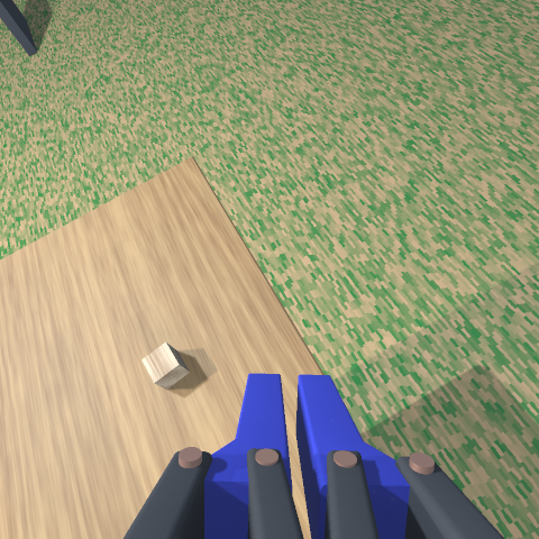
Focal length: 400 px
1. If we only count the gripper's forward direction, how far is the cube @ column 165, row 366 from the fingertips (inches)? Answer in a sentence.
In the gripper's forward direction, the gap from the tips to the cube @ column 165, row 366 measures 9 inches.
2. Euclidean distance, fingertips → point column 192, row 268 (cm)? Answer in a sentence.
Distance from the claw tips to point column 192, row 268 is estimated at 34 centimeters.
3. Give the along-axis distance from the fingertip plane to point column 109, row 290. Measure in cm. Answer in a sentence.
Depth-wise, along the approach, point column 109, row 290 lies in front of the fingers by 34 centimeters.
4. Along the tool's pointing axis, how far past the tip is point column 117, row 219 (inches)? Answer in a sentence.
Along the tool axis, point column 117, row 219 sits beyond the tool tip by 16 inches.
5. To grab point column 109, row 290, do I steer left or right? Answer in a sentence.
With the gripper as reference, point column 109, row 290 sits to the left.
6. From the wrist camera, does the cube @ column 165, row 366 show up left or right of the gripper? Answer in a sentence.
The lateral correction needed for the cube @ column 165, row 366 is to the left.
